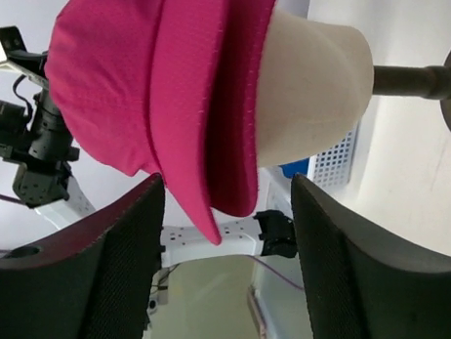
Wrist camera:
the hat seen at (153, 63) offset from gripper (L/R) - 4.4 cm to the left
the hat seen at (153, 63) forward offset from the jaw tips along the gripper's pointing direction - 8.9 cm
